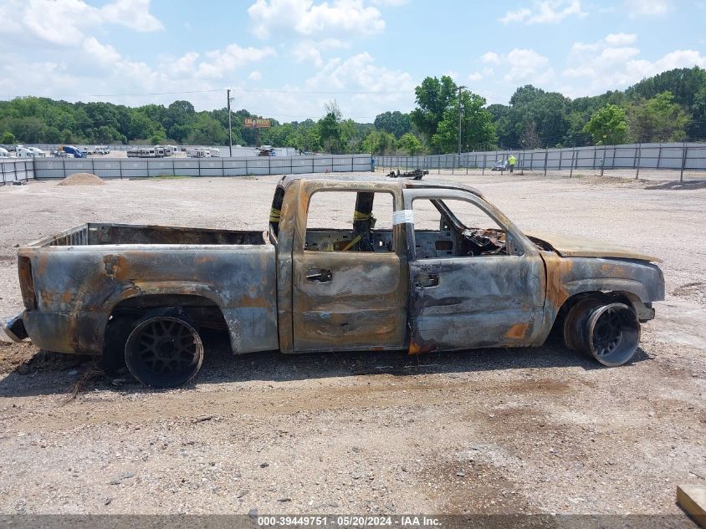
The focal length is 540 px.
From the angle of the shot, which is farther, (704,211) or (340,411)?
(704,211)

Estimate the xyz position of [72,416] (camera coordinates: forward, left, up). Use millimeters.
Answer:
(4193, 2181, -1183)

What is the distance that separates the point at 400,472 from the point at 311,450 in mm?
647

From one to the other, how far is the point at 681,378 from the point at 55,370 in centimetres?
586

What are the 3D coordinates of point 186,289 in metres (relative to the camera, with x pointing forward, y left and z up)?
(4.58, 1.41, -0.21)

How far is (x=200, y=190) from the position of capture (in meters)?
29.6

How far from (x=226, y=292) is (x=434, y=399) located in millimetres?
2003

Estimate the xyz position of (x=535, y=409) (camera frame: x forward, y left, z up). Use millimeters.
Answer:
(4409, -1495, -1190)

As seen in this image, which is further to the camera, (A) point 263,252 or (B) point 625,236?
(B) point 625,236

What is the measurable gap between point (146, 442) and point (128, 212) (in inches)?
626

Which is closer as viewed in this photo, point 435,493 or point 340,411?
point 435,493

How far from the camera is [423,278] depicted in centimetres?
488

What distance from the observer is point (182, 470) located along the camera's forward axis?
3473mm

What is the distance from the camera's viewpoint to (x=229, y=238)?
6396 millimetres

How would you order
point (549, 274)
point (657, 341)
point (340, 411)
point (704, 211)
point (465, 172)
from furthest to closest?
point (465, 172) → point (704, 211) → point (657, 341) → point (549, 274) → point (340, 411)

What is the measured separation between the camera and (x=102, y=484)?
3.34 metres

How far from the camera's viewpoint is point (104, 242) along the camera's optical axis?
5998 mm

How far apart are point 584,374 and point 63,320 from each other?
468cm

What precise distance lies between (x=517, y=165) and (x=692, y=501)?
5562 cm

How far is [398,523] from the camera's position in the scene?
301 centimetres

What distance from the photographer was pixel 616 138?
66538 millimetres

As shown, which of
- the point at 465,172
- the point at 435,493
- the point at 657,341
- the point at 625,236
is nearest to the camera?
the point at 435,493

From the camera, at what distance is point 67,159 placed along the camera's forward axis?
131 feet
